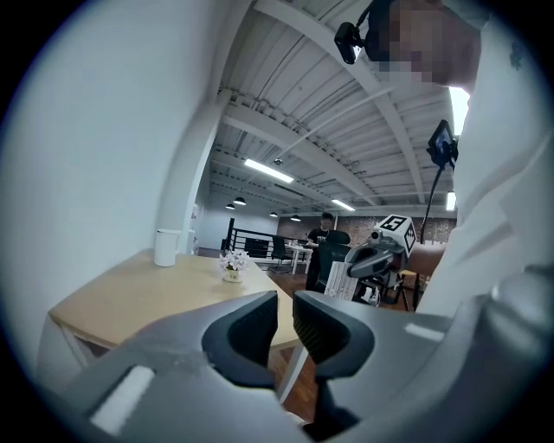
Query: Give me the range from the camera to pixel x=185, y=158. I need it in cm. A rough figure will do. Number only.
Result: 118
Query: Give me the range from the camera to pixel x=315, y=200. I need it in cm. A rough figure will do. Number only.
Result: 474
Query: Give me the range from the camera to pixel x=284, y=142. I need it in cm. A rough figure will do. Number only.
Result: 200
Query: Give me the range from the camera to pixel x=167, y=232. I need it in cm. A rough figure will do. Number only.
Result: 68
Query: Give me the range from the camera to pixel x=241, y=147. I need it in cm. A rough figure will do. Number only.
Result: 274
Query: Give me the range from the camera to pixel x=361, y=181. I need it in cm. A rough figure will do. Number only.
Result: 317
